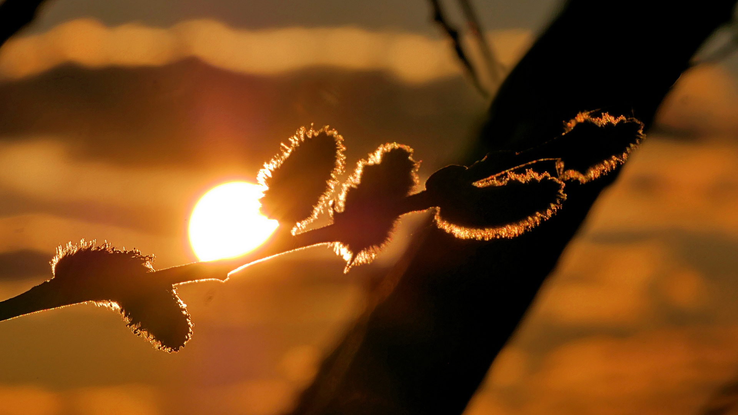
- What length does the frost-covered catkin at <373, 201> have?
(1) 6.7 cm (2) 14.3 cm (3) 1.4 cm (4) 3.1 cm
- 4
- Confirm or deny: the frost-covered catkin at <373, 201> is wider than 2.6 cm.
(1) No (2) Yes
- 1
